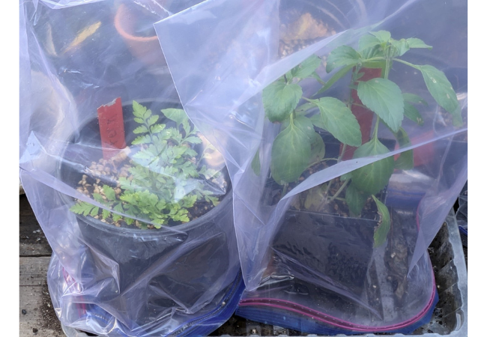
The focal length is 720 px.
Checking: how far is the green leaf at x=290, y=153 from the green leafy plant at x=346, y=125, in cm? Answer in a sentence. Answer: The distance from the green leaf at x=290, y=153 to the green leafy plant at x=346, y=125 is 5.6 cm.
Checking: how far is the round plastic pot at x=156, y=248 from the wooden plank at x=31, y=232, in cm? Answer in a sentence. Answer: The distance from the round plastic pot at x=156, y=248 to the wooden plank at x=31, y=232 is 27.8 cm.
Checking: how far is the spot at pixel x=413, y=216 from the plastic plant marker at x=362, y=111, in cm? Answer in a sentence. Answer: The distance from the spot at pixel x=413, y=216 to the plastic plant marker at x=362, y=111 is 15.7 cm.
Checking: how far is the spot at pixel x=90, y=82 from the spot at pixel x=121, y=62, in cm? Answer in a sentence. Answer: The distance from the spot at pixel x=90, y=82 to the spot at pixel x=121, y=62 is 3.4 cm.
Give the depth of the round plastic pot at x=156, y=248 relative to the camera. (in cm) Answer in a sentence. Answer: In camera coordinates, the round plastic pot at x=156, y=248 has a depth of 66.1 cm.
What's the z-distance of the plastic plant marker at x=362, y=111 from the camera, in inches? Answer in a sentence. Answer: In camera coordinates, the plastic plant marker at x=362, y=111 has a depth of 25.4 in.
